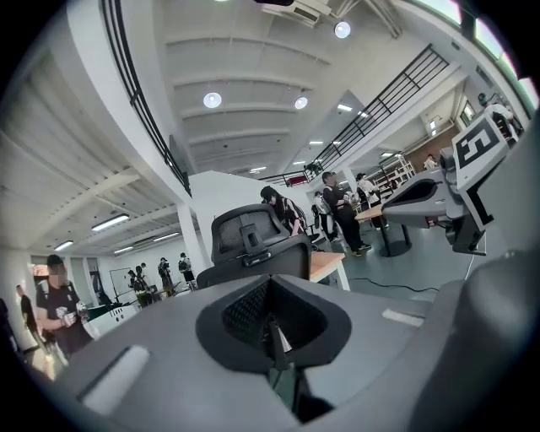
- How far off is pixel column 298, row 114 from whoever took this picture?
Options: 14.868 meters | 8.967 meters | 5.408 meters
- 5.408 meters
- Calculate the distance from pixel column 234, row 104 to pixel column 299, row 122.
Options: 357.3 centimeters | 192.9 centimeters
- 357.3 centimeters
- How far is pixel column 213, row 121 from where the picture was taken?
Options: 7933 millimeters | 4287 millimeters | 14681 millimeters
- 4287 millimeters
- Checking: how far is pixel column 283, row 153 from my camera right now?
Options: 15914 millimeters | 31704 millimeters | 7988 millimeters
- 7988 millimeters
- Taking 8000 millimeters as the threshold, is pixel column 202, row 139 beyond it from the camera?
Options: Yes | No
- No
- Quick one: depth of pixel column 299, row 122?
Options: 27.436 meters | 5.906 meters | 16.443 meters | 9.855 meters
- 5.906 meters
